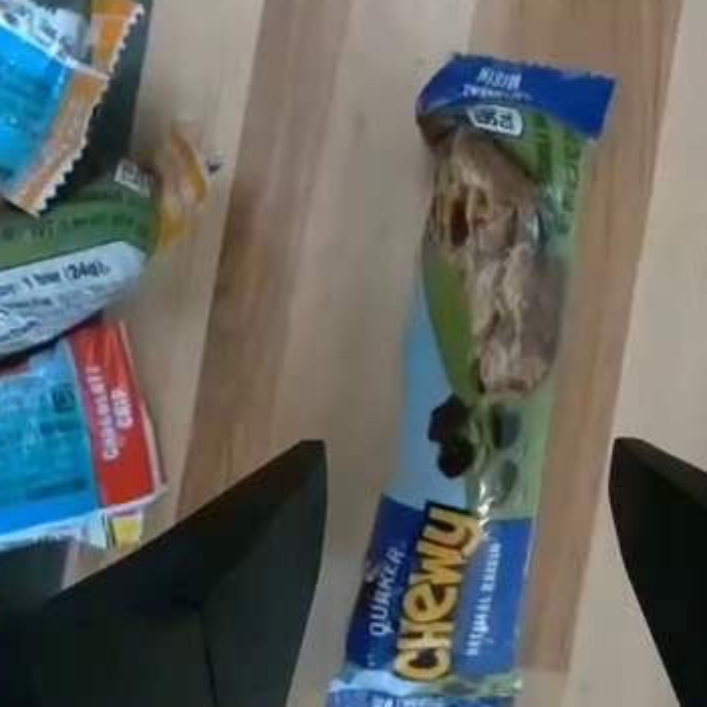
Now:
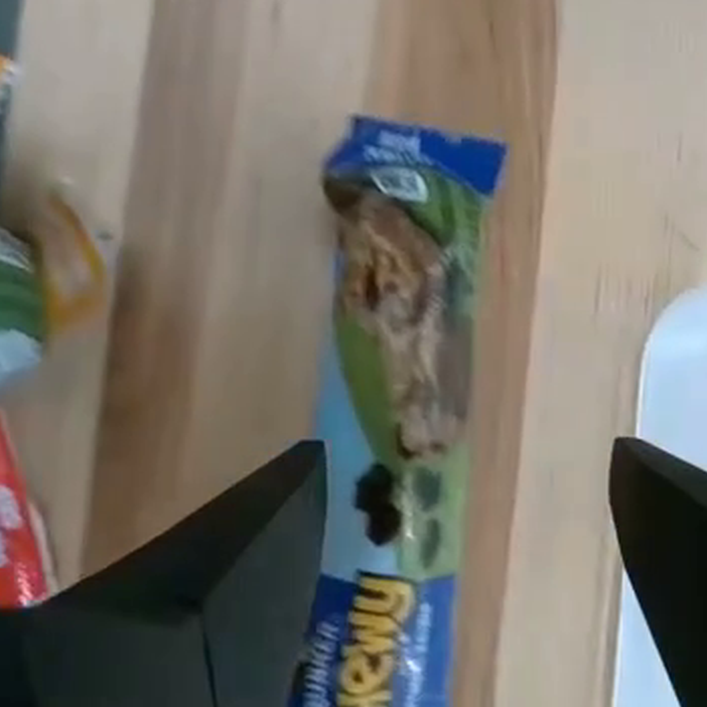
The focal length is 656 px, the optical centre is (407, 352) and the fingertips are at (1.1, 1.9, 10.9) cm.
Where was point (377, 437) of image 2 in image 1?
[455, 370]
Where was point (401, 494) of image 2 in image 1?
[476, 429]
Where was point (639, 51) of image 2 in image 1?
out of view
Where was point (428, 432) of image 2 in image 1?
[507, 369]
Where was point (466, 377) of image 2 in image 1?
[555, 317]
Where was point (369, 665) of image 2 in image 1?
[434, 595]
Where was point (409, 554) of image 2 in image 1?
[481, 492]
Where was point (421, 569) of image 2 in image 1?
[493, 509]
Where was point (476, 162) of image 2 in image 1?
[581, 97]
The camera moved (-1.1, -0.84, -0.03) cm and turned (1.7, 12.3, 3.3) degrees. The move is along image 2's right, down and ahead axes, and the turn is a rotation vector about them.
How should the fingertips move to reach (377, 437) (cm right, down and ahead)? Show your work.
Same point in image 1: (455, 370)
Lens distortion: small
Without the rotation = (455, 370) rotated by (-1.7, -12.3, -3.3) degrees = (315, 391)
Parallax in x = 315 - 377 = -62 px
Pixels from centre = 315 - 407 = -92 px
Depth = (focal length · move right - pixels from centre · move ahead) / parallax = (656 · (-1.1) - (-92) · (-0.03)) / (-62) = (-721.6 - 2.76) / (-62) = -724.36 / (-62) = 11.7 cm
Right of the camera = (x - centre x) · depth / focal length = (377 - 407) · 11.7 / 656 = -0.5 cm
Down from the camera = (y - centre y) · depth / focal length = (437 - 352) · 11.7 / 656 = 1.5 cm
Offset = (right, down, depth) - fingertips = (-0.5, 1.5, 11.7) - (1.1, 1.9, 10.9) = (-1.6, -0.4, 0.8) cm
Between the fingers? maybe
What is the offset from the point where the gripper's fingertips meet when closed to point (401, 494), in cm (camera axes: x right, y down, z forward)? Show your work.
Same point in image 1: (476, 429)
Lens distortion: small
Without the rotation = (476, 429) rotated by (-1.7, -12.3, -3.3) degrees = (340, 449)
Parallax in x = 340 - 401 = -61 px
Pixels from centre = 340 - 407 = -67 px
Depth = (focal length · move right - pixels from centre · move ahead) / parallax = (656 · (-1.1) - (-67) · (-0.03)) / (-61) = (-721.6 - 2.01) / (-61) = -723.61 / (-61) = 11.9 cm
Right of the camera = (x - centre x) · depth / focal length = (401 - 407) · 11.9 / 656 = -0.1 cm
Down from the camera = (y - centre y) · depth / focal length = (494 - 352) · 11.9 / 656 = 2.6 cm
Offset = (right, down, depth) - fingertips = (-0.1, 2.6, 11.9) - (1.1, 1.9, 10.9) = (-1.2, 0.7, 1.0) cm
Between the fingers? maybe
